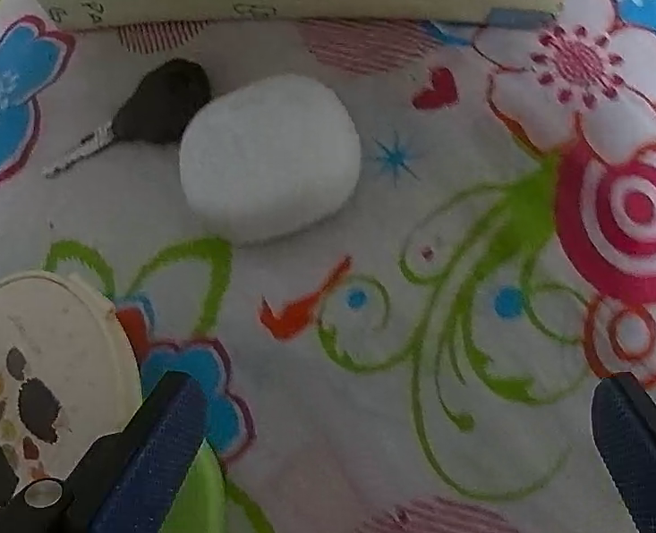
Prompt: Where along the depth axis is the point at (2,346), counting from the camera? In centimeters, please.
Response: around 14.5 cm

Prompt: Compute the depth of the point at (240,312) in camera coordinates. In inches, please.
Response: around 6.2 in

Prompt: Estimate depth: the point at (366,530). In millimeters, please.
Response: around 135 mm

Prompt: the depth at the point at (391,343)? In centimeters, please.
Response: around 14.7 cm

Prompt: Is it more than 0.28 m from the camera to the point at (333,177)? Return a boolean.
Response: false

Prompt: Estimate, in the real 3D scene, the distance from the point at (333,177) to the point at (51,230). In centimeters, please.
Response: around 10.9 cm

